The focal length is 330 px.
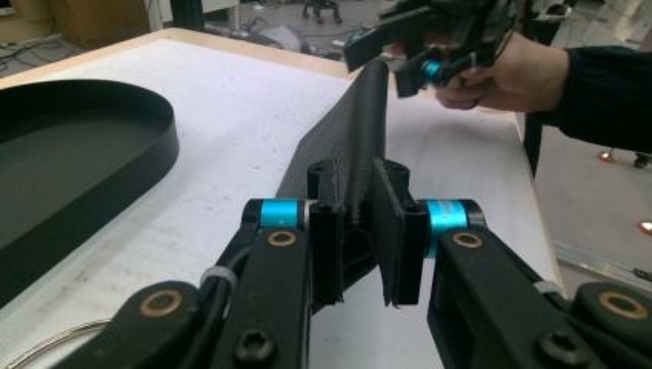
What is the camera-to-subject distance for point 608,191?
1.328 m

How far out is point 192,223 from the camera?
21.7 cm

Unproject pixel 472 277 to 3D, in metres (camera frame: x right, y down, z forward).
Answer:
(0.027, 0.017, 0.061)

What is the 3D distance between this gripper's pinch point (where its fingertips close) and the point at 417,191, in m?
0.167

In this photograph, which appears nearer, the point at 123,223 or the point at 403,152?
the point at 123,223

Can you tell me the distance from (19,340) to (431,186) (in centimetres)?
26.7

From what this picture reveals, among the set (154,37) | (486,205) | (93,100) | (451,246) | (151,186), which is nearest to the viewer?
(451,246)

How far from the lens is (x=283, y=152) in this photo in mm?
290

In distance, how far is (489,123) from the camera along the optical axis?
0.379m

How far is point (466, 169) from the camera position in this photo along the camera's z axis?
300 millimetres

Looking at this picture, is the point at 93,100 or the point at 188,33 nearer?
the point at 93,100

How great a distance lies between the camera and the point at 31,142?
0.266m

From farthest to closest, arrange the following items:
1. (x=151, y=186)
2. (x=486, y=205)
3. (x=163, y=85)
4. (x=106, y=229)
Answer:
(x=163, y=85), (x=486, y=205), (x=151, y=186), (x=106, y=229)

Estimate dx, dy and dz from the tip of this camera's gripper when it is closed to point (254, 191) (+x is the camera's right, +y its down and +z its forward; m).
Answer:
(-0.063, -0.002, 0.135)

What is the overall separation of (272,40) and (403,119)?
5.360 feet

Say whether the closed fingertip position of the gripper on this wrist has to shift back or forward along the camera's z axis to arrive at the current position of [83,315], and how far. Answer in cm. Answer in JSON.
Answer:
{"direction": "forward", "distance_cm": 5.0}

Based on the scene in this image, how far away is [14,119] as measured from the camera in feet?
0.906

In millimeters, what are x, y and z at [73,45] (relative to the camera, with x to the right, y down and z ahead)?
(-1623, -892, 2120)

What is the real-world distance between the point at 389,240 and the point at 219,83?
1.185 ft

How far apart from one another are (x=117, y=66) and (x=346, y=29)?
291.7 cm

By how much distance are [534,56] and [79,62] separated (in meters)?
0.500

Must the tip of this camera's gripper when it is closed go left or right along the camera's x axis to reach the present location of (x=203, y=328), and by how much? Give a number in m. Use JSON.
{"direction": "left", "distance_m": 0.030}

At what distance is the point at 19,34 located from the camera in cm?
204.4

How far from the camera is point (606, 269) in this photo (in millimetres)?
973

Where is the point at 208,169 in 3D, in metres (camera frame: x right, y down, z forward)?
(-0.093, -0.011, 0.262)

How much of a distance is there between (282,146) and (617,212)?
1454 mm

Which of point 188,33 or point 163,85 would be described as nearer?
point 163,85
